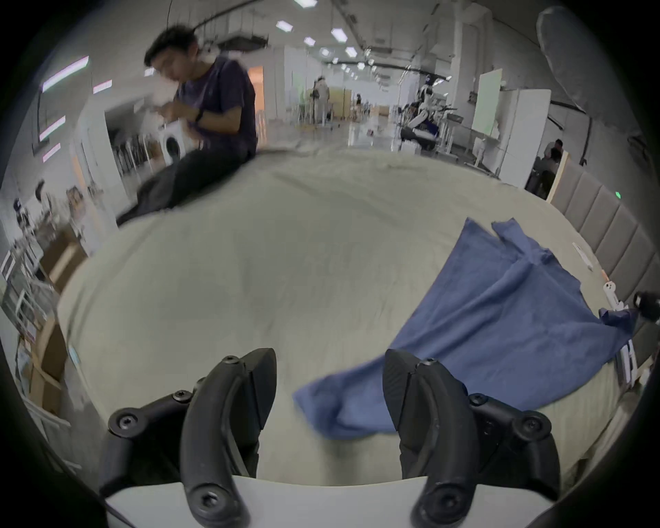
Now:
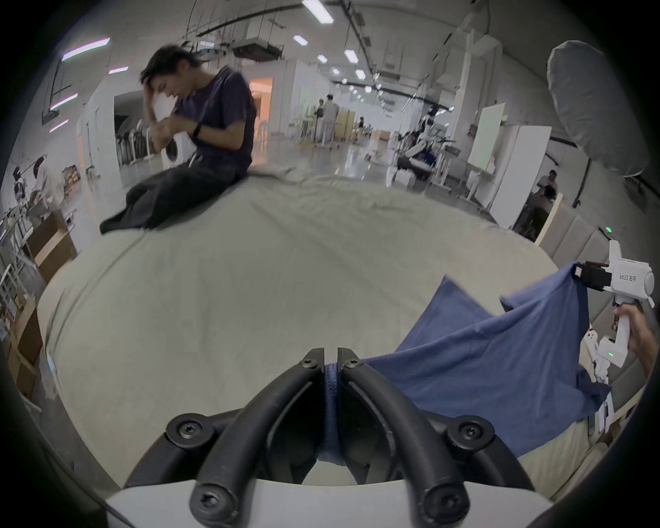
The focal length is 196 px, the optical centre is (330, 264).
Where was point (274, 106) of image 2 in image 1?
[268, 94]
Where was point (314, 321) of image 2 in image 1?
[357, 257]
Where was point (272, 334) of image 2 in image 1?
[318, 272]
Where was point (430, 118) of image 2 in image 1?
[428, 87]
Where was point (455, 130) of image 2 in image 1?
[455, 98]
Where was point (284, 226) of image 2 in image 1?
[308, 186]
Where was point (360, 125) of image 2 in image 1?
[358, 102]
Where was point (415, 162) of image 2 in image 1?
[419, 133]
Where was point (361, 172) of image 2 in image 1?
[366, 147]
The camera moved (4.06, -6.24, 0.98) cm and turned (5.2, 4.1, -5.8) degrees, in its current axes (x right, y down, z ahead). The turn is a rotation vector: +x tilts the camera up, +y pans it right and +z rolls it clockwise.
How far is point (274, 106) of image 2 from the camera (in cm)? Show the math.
Match in image 1: (268, 94)
Lens distortion: too large to triangulate
Estimated depth ≈ 498.9 cm
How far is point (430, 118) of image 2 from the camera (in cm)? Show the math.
Match in image 1: (428, 87)
Lens distortion: too large to triangulate
Estimated depth ≈ 266.9 cm
